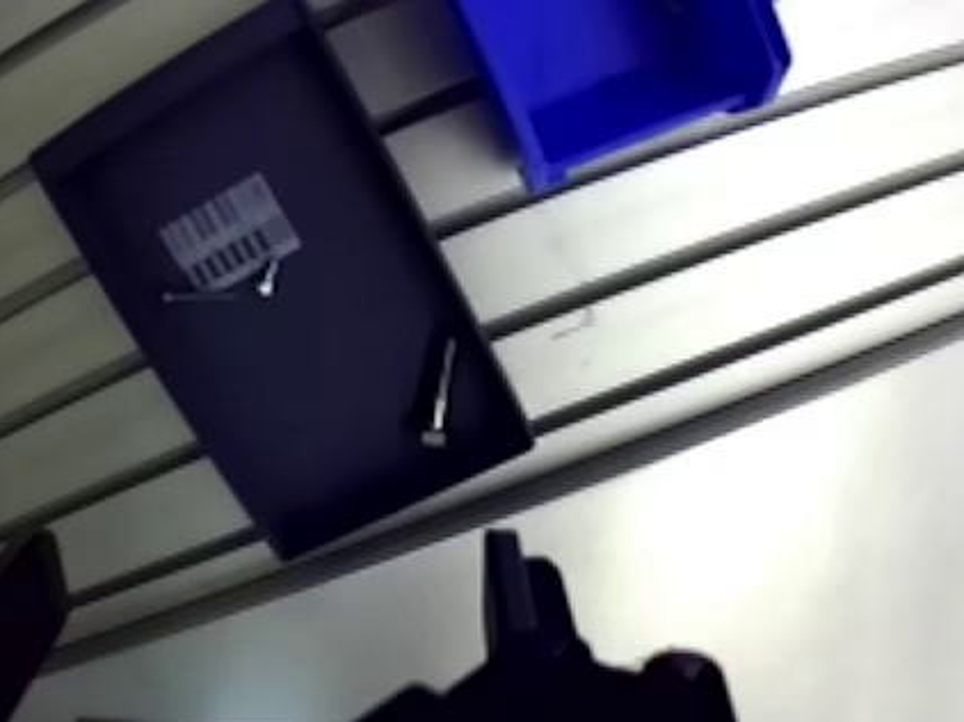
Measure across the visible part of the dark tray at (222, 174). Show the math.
Actual size ≈ 12.6 cm
Edge pixels: (152, 364), (417, 215)
Size in the image = sqrt((417 - 152)^2 + (364 - 215)^2) = 304 px
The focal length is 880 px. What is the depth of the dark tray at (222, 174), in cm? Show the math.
Depth = focal length * actual size / size in the image = 880 * 12.6 / 304 = 36.5 cm
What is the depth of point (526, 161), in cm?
28.6
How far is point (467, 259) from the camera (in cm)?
36.3
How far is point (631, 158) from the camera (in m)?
0.348
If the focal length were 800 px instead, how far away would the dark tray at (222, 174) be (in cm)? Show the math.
Depth = focal length * actual size / size in the image = 800 * 12.6 / 304 = 33.2 cm
